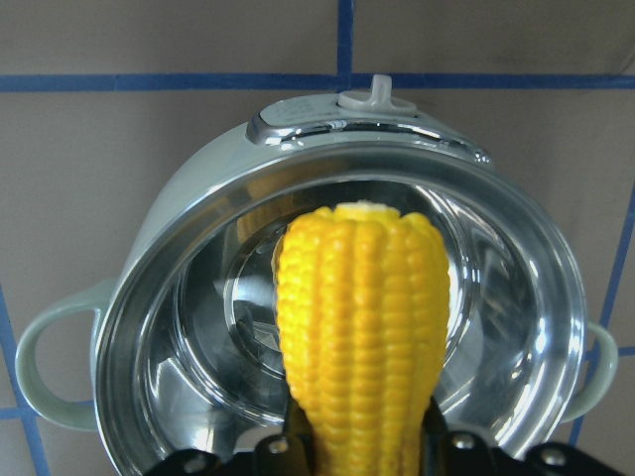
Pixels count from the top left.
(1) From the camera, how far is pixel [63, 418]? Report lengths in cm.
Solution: Roughly 21.5 centimeters from the viewpoint.
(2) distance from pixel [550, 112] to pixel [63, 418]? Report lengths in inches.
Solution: Approximately 14.0 inches.
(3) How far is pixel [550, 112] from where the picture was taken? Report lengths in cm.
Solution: About 33.3 centimeters.
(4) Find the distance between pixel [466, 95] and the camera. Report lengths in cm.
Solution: 31.9 centimeters.
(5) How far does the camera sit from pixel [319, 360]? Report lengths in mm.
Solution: That's 124 millimeters.
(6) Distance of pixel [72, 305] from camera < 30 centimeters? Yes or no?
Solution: Yes.
